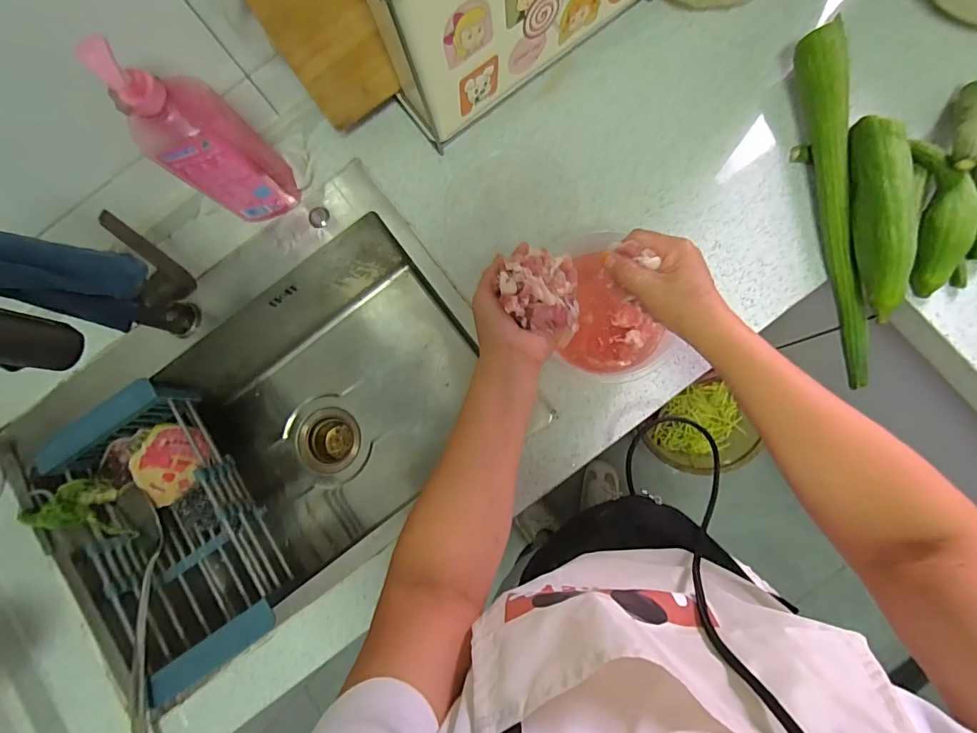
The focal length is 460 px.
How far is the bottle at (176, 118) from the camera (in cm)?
51.8
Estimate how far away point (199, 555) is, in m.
0.591
